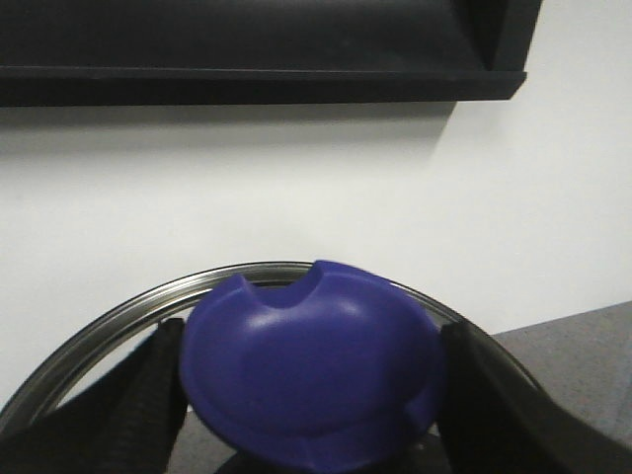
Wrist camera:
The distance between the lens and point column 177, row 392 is 10.3 cm.
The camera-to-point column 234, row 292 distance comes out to 11.3 cm.
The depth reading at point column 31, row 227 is 35.6 cm.
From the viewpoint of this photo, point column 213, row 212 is 40.9 cm away.
